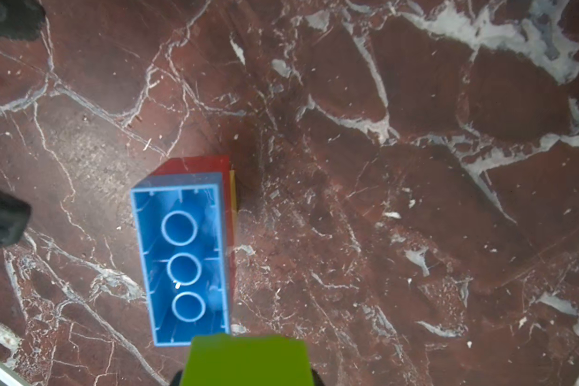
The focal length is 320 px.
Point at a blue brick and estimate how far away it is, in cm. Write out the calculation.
Pixel: (177, 202)
Endpoints: (141, 261), (225, 257)
Span in pixels = √((225 - 141)² + (261 - 257)²) = 84 px
True span ≈ 3.3 cm
Depth = focal length · true span / span in pixels = 320 · 3.3 / 84 = 12.6 cm
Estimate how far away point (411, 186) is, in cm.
21.3
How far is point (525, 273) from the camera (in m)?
0.229
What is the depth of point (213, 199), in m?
0.117
